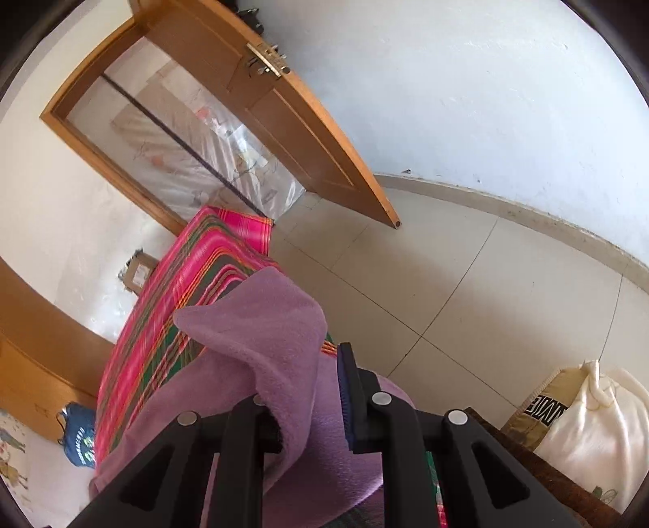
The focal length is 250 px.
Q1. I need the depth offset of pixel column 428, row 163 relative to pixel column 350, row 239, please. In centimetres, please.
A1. -36

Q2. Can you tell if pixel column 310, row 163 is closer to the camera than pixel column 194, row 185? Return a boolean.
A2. true

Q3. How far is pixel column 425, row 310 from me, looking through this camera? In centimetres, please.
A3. 85

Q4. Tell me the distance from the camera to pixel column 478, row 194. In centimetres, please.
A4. 84

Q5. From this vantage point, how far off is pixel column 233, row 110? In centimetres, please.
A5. 127

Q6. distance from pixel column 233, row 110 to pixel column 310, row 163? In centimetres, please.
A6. 73

